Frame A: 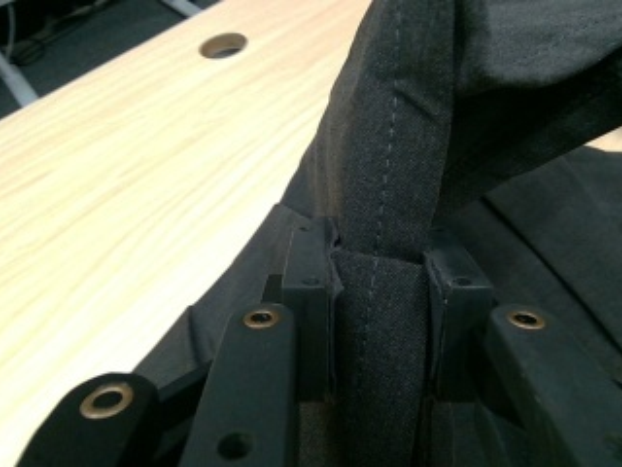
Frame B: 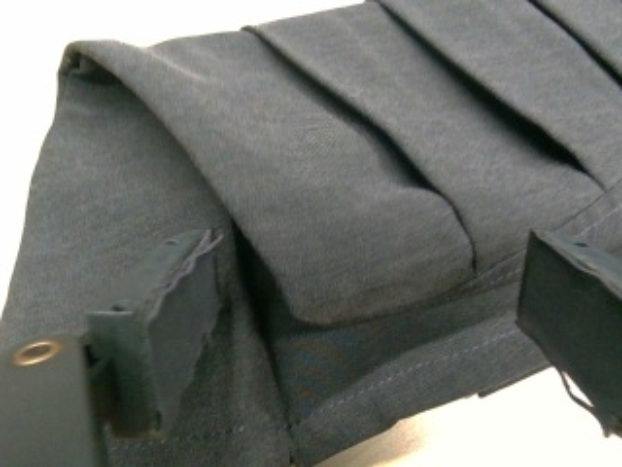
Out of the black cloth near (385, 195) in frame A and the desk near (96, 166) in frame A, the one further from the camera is the desk.
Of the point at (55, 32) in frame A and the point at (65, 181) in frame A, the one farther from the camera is the point at (55, 32) in frame A.
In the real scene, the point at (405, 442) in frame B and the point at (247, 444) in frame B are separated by 41 millimeters, point to point.
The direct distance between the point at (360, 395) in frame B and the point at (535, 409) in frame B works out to 69 millimeters.
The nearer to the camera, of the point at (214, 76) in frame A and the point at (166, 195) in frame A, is the point at (166, 195) in frame A.
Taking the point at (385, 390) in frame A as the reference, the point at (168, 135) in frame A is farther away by 278 millimeters.
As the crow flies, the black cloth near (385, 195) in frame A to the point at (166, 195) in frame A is 262 millimeters.
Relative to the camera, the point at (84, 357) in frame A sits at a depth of 251 millimeters.
